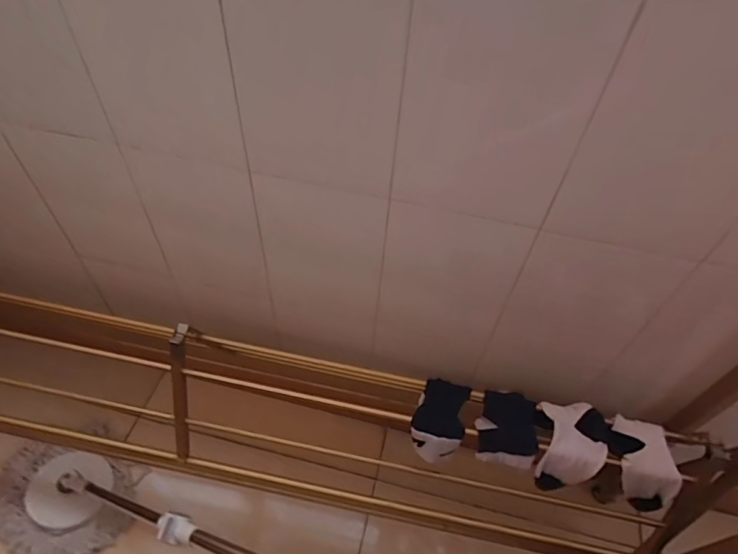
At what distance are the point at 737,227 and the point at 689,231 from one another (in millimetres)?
47

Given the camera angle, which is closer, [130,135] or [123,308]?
[130,135]

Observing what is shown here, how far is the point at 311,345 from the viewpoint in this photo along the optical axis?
1016mm

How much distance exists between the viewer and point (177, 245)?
0.856 m

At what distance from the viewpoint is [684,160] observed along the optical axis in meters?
0.513

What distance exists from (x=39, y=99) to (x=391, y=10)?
0.490 meters

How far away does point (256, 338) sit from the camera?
1.024m

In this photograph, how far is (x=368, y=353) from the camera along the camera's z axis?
1.000 meters

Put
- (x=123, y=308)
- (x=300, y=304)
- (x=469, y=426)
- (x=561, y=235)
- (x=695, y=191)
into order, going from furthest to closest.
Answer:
(x=123, y=308), (x=300, y=304), (x=469, y=426), (x=561, y=235), (x=695, y=191)

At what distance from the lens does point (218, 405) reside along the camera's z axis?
0.961 meters

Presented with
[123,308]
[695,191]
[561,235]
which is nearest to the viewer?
[695,191]

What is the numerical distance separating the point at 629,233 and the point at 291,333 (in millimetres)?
649

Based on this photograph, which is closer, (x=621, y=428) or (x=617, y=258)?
(x=617, y=258)

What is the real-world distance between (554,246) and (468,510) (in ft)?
2.319

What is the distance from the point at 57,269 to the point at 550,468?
3.659 ft

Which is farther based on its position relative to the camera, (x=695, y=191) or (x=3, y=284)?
(x=3, y=284)

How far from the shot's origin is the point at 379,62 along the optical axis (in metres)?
0.547

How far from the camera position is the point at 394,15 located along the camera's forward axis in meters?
0.491

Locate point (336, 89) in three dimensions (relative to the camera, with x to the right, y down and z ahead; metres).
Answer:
(-0.039, -0.225, 0.578)

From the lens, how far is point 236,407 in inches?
38.40

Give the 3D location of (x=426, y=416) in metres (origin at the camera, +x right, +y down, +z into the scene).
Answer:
(0.087, 0.211, 0.731)

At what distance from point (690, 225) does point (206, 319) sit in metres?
0.857

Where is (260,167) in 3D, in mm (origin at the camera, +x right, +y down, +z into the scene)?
(-147, -149, 656)
